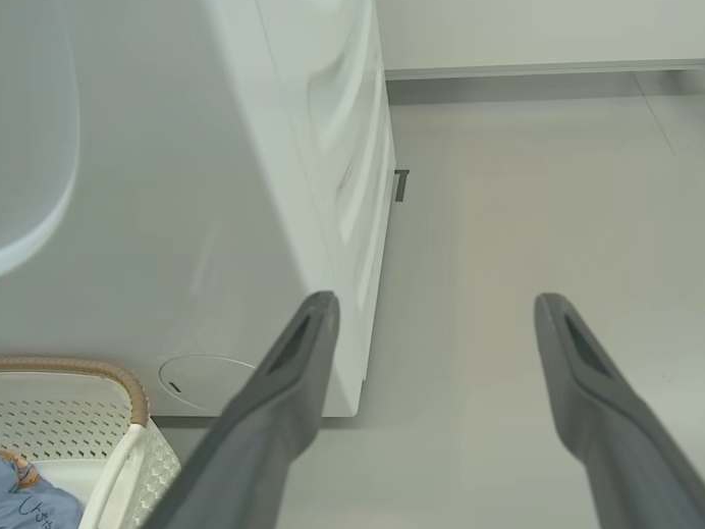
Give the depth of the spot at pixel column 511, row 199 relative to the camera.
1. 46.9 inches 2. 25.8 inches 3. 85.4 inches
2
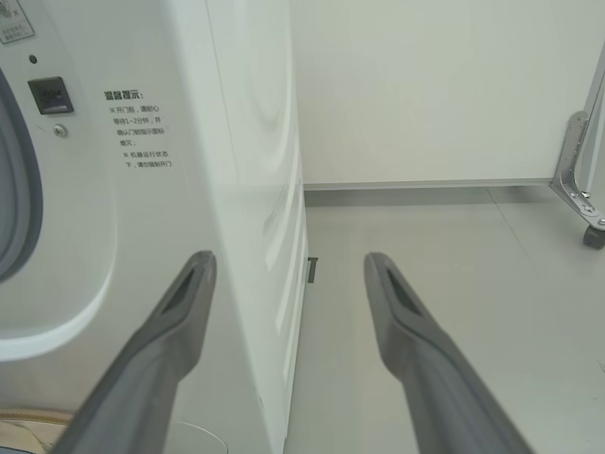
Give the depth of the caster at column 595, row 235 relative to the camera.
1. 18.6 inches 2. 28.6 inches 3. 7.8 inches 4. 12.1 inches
2
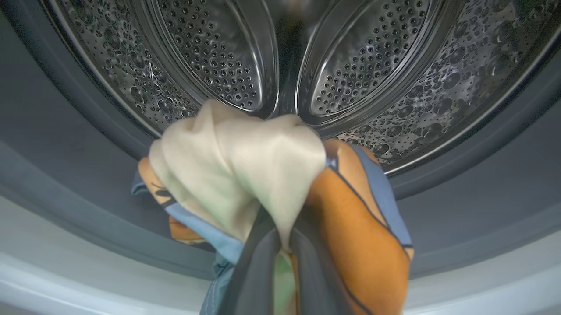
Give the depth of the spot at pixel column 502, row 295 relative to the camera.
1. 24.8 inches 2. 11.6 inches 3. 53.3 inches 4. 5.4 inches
4
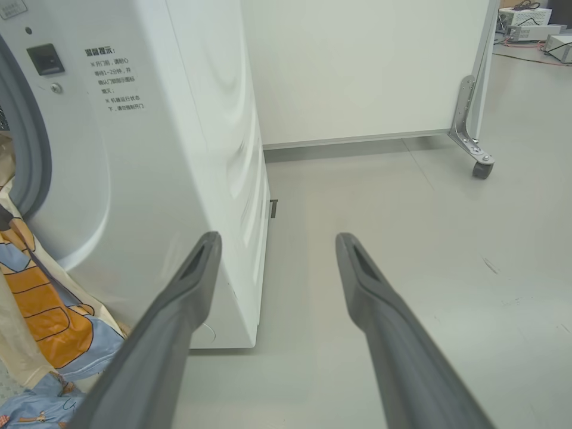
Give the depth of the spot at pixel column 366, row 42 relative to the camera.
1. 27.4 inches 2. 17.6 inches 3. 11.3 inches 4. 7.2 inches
1
